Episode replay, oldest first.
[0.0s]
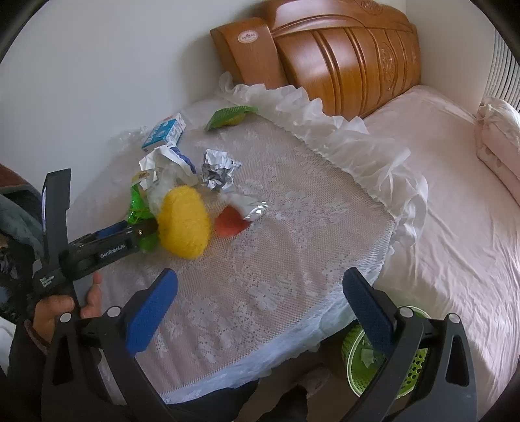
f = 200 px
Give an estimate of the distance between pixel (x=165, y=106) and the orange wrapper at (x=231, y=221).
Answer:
18.3 inches
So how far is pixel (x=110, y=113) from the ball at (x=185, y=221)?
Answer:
18.8 inches
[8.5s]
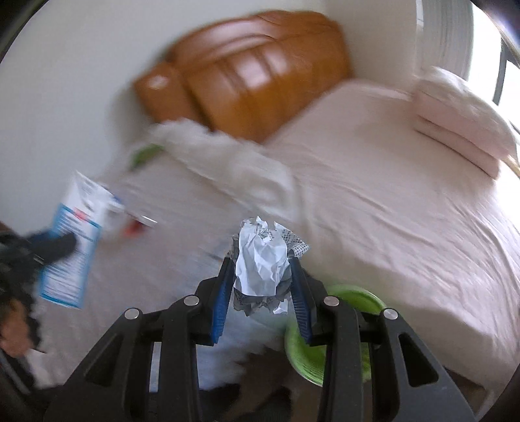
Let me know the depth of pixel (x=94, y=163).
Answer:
19.9 inches
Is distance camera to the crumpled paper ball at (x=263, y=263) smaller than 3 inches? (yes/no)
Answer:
no
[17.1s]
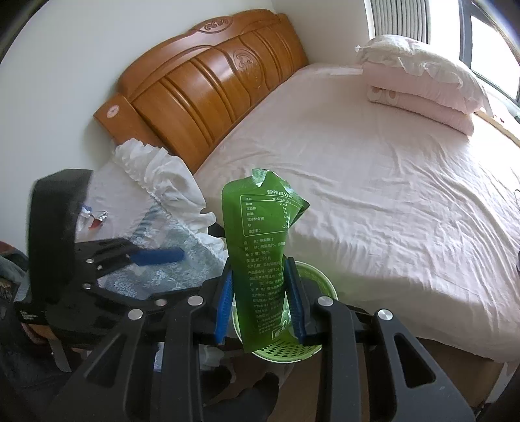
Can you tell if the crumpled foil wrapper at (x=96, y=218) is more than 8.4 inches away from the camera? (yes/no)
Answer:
yes
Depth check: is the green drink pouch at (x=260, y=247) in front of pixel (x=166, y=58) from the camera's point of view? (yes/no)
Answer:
yes
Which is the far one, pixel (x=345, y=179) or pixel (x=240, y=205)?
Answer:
pixel (x=345, y=179)
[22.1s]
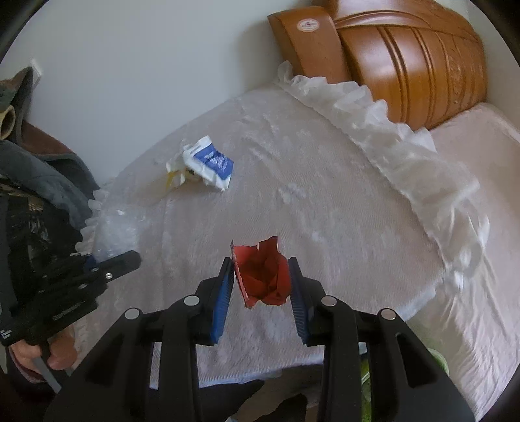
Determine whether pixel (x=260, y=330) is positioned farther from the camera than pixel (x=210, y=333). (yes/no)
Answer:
yes
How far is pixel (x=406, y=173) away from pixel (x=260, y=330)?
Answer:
8.6 inches
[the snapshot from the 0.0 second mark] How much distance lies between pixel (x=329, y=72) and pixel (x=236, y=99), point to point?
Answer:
13.6 inches
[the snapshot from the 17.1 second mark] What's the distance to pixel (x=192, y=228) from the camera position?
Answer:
17.1 inches
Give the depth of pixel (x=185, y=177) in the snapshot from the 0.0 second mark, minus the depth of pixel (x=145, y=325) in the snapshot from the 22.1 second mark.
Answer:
8.2 inches
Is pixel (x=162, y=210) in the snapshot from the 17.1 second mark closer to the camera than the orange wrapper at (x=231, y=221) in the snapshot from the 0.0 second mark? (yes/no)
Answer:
no
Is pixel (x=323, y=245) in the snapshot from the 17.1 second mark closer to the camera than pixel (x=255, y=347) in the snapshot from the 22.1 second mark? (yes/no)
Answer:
no
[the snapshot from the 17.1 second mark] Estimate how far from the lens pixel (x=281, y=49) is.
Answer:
39.2 inches
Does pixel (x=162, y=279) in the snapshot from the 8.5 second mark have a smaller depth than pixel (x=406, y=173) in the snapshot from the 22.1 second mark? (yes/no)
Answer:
no
